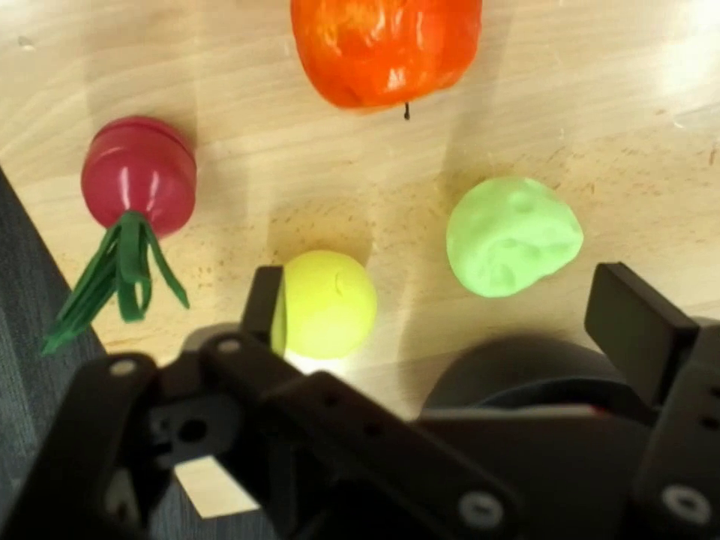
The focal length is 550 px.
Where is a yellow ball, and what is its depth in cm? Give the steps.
Position in the image: (328, 287)
Edges: (329, 251), (333, 358)
Size in pixels = sqrt((333 - 329)**2 + (358 - 251)**2) = 107 px
Real size ~ 5.6 cm
Depth = focal length * real size / size in pixels = 550 * 5.6 / 107 = 28.8 cm
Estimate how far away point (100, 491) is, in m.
0.08
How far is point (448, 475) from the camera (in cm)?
7.3
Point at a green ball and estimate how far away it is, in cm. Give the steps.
Position in the image: (515, 235)
Edges: (451, 264), (564, 202)
Size in pixels = sqrt((564 - 451)**2 + (264 - 202)**2) = 129 px
Real size ~ 6.0 cm
Depth = focal length * real size / size in pixels = 550 * 6.0 / 129 = 25.6 cm
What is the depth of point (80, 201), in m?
0.29
